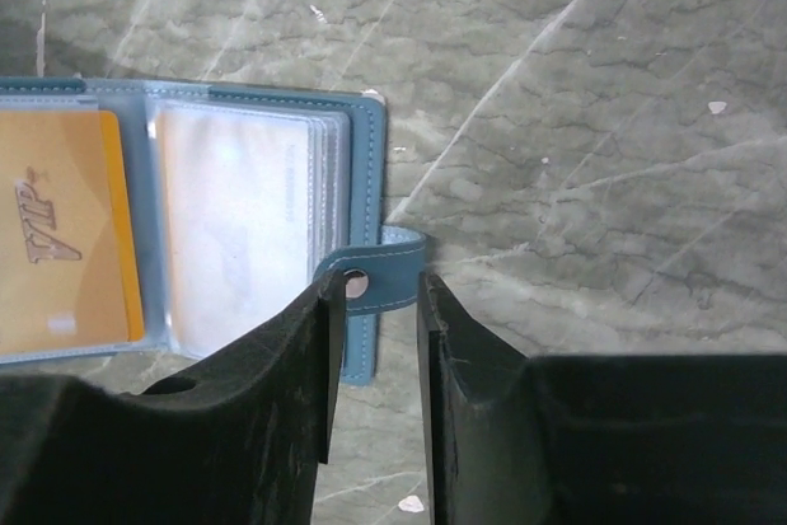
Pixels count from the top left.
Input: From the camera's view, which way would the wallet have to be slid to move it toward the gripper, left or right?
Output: right
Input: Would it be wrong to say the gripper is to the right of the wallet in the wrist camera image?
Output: no
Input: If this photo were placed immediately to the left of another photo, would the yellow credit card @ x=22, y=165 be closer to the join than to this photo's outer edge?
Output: no
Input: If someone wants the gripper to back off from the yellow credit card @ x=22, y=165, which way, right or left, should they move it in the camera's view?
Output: right
